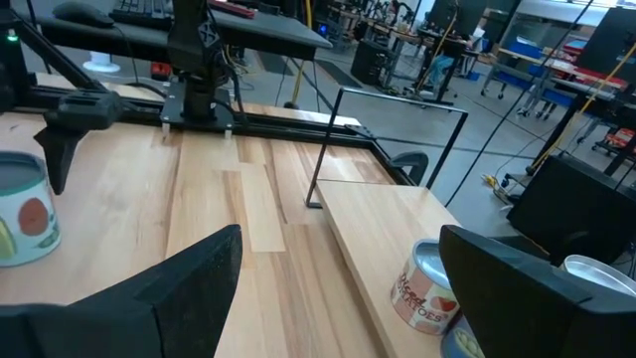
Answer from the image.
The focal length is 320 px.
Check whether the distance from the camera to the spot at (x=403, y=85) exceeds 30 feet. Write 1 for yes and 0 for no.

0

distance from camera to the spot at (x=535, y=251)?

approximately 6.7 feet

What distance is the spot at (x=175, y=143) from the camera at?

approximately 1.8 feet

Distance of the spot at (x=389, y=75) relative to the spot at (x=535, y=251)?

approximately 9.8 feet

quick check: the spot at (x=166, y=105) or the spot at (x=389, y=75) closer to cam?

the spot at (x=166, y=105)

